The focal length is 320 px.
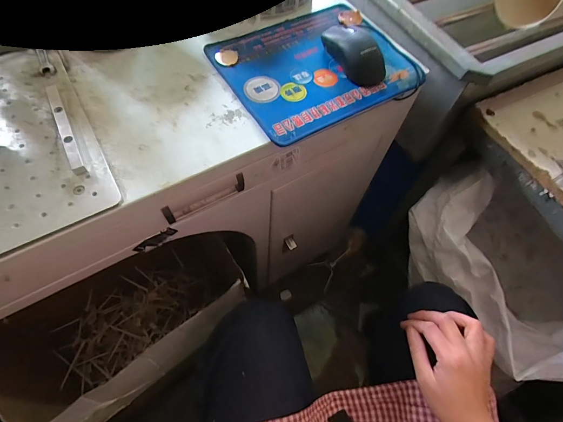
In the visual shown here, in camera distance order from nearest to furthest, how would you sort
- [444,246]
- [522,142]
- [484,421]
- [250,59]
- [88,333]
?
[484,421] < [250,59] < [522,142] < [444,246] < [88,333]

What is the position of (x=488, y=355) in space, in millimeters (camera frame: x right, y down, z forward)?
(261, 183, 400)

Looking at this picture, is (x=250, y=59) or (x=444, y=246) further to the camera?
(x=444, y=246)

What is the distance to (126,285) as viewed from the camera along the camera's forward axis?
0.807 m

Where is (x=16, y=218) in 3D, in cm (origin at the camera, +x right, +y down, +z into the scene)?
(-26.3, 0.7, 31.3)

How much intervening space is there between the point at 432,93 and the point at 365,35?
189mm

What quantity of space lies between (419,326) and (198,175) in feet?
1.159

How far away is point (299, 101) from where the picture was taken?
1.374ft

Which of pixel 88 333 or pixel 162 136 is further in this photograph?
pixel 88 333

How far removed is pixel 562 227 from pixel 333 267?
2.234 feet

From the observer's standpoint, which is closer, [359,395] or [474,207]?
[359,395]

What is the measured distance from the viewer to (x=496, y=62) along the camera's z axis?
0.454m

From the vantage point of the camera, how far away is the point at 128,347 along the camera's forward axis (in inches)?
29.50

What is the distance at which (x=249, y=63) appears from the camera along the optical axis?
17.65 inches

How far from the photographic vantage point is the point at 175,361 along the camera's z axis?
1.998 feet

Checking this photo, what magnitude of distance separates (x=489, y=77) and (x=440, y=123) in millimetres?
118

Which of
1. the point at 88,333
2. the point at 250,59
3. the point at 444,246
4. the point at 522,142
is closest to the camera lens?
the point at 250,59

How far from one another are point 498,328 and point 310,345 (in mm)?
470

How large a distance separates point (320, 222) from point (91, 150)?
555 mm

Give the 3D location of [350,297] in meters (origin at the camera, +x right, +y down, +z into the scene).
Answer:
(0.208, 0.258, 0.948)

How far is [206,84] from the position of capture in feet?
1.399

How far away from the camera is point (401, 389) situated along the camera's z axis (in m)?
0.443

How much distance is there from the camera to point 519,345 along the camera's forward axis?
1.805 feet
